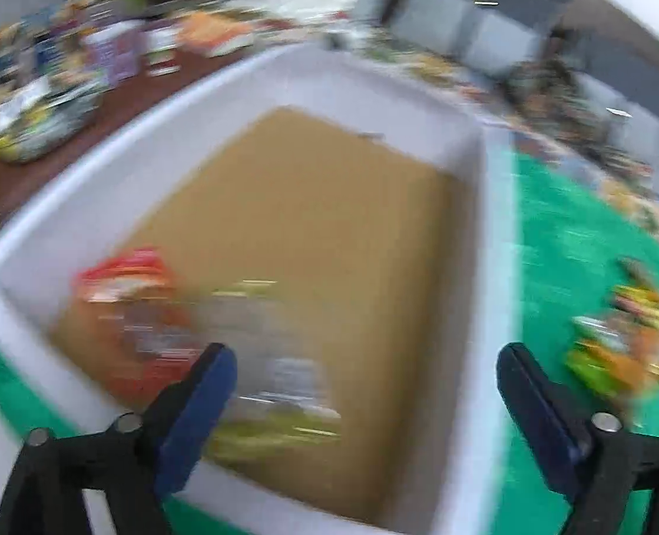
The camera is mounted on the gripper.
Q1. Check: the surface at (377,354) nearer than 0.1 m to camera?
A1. no

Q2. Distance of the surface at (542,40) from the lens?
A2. approx. 1.010 m

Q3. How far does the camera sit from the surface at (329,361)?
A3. approx. 0.277 m

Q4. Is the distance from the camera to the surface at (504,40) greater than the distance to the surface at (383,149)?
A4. yes

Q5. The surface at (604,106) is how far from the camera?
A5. approx. 0.980 m

